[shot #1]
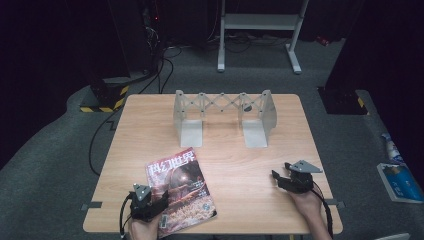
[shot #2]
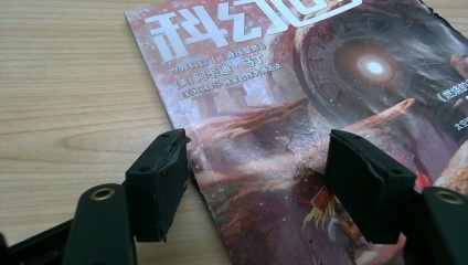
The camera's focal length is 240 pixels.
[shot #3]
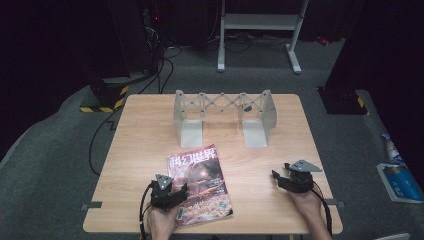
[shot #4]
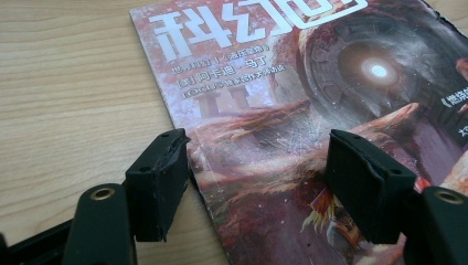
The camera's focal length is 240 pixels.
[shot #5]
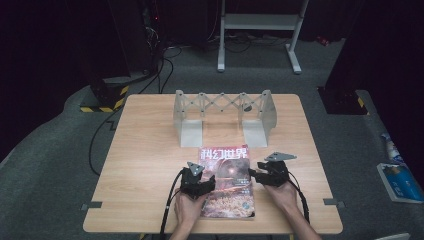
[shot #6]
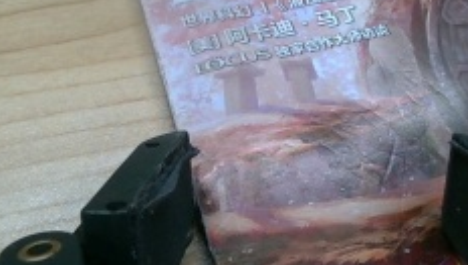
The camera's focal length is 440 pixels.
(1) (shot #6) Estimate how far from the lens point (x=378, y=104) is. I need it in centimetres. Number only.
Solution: 10.5
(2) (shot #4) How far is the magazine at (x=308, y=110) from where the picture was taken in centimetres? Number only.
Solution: 11.2
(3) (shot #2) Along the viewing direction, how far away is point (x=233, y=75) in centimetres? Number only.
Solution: 11.9
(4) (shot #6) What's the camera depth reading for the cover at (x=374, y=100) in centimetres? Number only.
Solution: 10.6
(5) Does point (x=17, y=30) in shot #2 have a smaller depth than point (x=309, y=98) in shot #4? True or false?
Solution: False.
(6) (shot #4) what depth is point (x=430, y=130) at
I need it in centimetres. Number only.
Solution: 11.0
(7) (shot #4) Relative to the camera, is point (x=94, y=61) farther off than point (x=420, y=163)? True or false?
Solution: True.
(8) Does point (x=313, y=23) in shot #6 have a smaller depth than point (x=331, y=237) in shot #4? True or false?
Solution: False.
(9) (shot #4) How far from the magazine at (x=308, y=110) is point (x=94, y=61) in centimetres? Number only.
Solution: 12.1
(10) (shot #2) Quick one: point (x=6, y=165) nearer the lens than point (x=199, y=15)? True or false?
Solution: True.
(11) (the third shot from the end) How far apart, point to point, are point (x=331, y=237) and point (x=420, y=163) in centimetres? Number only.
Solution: 5.3
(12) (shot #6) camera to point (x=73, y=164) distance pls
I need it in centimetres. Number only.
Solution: 11.4
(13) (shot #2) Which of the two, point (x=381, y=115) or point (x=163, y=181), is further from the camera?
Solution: point (x=381, y=115)
